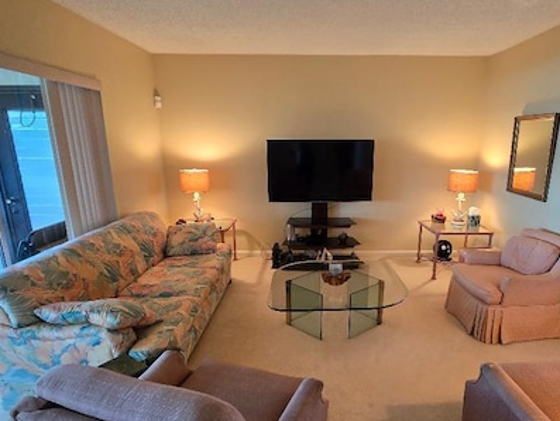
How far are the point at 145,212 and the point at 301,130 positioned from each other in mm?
2078

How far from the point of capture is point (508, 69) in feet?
13.1

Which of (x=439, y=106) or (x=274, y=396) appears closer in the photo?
(x=274, y=396)

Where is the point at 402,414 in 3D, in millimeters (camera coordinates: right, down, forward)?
(723, 1196, 1993)

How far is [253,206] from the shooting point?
197 inches

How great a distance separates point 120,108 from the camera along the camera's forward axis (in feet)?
13.4

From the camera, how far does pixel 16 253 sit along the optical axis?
3586mm

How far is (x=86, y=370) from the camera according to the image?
1.11 m

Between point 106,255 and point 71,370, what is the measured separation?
2062mm

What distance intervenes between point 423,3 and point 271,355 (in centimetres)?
285

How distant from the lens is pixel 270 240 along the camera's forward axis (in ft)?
16.5

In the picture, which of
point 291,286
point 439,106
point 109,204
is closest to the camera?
point 291,286

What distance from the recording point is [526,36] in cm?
354

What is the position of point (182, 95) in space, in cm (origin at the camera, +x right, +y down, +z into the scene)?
(-113, -136, 484)

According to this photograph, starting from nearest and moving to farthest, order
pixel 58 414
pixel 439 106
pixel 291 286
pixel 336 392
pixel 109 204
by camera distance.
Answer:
1. pixel 58 414
2. pixel 336 392
3. pixel 291 286
4. pixel 109 204
5. pixel 439 106

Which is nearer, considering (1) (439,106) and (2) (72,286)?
(2) (72,286)

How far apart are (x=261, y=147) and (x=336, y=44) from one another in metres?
1.49

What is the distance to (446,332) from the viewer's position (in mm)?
2869

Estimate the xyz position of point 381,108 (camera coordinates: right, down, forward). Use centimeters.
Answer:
(130, -126, 467)

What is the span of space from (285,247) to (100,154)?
216 centimetres

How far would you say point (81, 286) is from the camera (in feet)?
8.54

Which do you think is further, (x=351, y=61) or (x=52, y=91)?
(x=351, y=61)

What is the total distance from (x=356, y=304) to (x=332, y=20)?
239 centimetres
